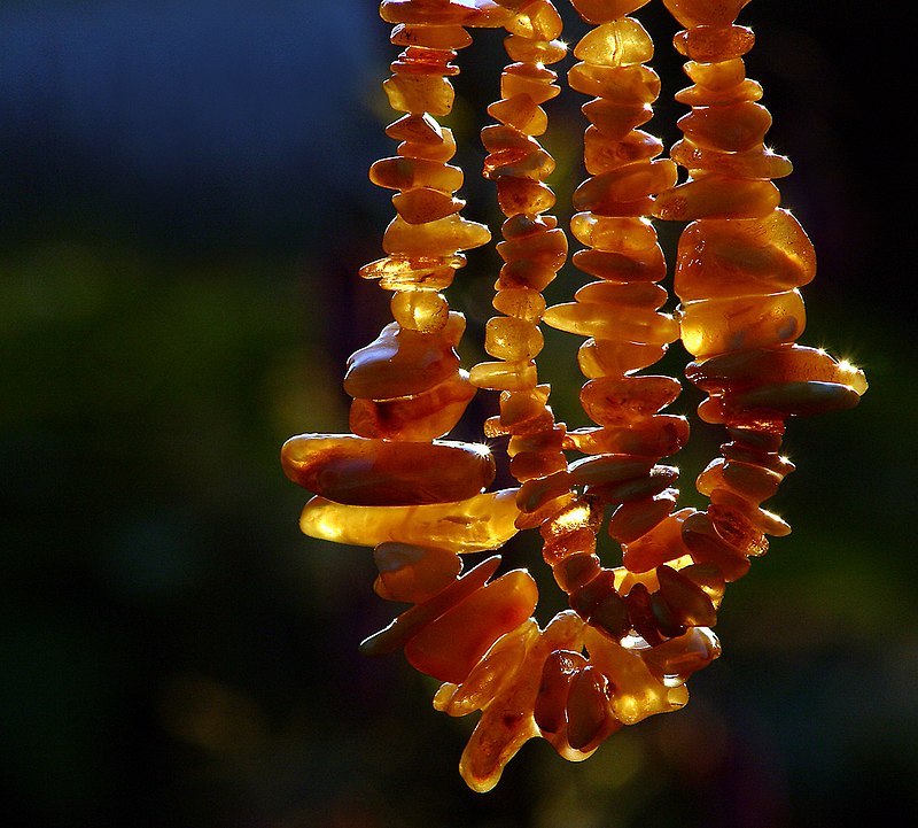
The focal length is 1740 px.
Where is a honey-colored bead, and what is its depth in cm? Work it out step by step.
Location: (417, 521)
Endpoints: (300, 524), (515, 519)
Span in the image = √((515 - 300)² + (524 - 519)²) = 215 px
Actual span ≈ 2.5 cm
Depth = focal length × actual span / span in the image = 1740 × 2.5 / 215 = 20.2 cm
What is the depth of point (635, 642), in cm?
20.0
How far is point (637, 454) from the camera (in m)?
0.194
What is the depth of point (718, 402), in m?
0.194
